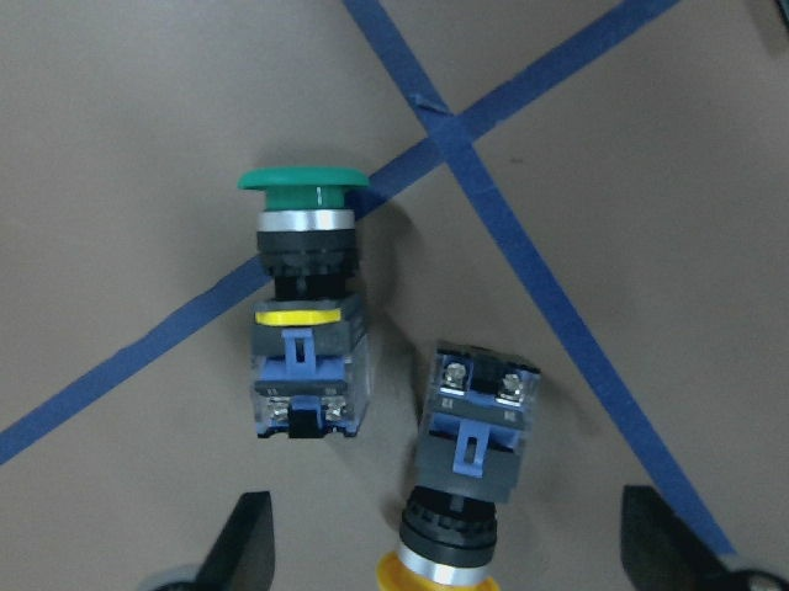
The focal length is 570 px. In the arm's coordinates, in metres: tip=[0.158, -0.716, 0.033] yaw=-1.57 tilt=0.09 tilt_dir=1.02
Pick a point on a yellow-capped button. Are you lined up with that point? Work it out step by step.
Yellow-capped button: pixel (465, 482)
Going straight down, the gripper lands at: (442, 496)
Gap right in the picture ≈ 0.007 m
Gap up in the picture ≈ 0.006 m
Picture right, in the arm's axes = (cos(yaw), sin(yaw)) = (cos(-1.57), sin(-1.57)) = (0.001, -1.000)
Picture up, in the arm's axes = (-sin(yaw), cos(yaw)) = (1.000, 0.001)
Move = gap right × picture right + gap up × picture up = 0.007 × (0.001, -1.000) + 0.006 × (1.000, 0.001) = (0.006, -0.007) m
Goal = tip + move = (0.158, -0.716) + (0.006, -0.007) = (0.164, -0.723) m
Length of the move = √(0.006² + (-0.007)²) = 0.009 m
Lined up (within 0.02 m)? 0.009 < 0.02, so yes
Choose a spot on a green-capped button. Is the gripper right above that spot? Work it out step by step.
Green-capped button: pixel (306, 319)
Going straight down, the gripper lands at: (442, 496)
Gap right in the picture ≈ -0.036 m
Gap up in the picture ≈ 0.052 m
Picture right, in the arm's axes = (cos(yaw), sin(yaw)) = (cos(-1.57), sin(-1.57)) = (0.001, -1.000)
Picture up, in the arm's axes = (-sin(yaw), cos(yaw)) = (1.000, 0.001)
Move = gap right × picture right + gap up × picture up = -0.036 × (0.001, -1.000) + 0.052 × (1.000, 0.001) = (0.052, 0.036) m
Goal = tip + move = (0.158, -0.716) + (0.052, 0.036) = (0.210, -0.680) m
Length of the move = √(0.052² + 0.036²) = 0.063 m
Lined up (within 0.02 m)? 0.063 ≥ 0.02, so no
